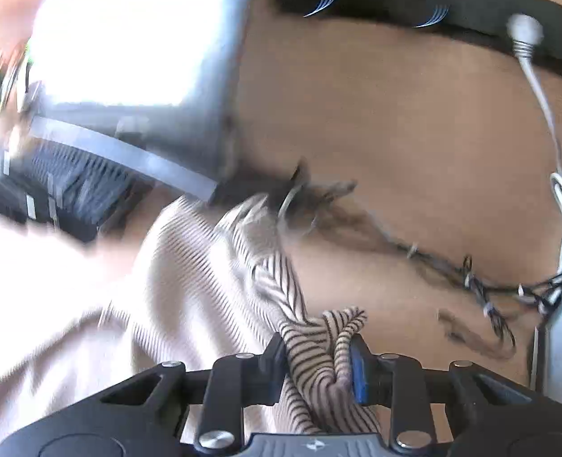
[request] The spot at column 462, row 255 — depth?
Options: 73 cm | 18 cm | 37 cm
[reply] 37 cm
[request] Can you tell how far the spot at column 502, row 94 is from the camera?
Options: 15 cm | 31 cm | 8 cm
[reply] 31 cm
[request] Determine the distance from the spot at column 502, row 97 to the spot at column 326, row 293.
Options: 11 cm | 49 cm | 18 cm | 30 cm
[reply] 30 cm
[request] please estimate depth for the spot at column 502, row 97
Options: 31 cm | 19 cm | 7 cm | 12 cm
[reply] 31 cm
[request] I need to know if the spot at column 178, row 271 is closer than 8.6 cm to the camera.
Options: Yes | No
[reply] No
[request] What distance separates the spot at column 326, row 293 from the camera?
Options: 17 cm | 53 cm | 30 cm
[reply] 30 cm
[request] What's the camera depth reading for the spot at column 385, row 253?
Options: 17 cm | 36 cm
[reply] 36 cm
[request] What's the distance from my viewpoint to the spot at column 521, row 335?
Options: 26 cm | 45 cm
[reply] 26 cm
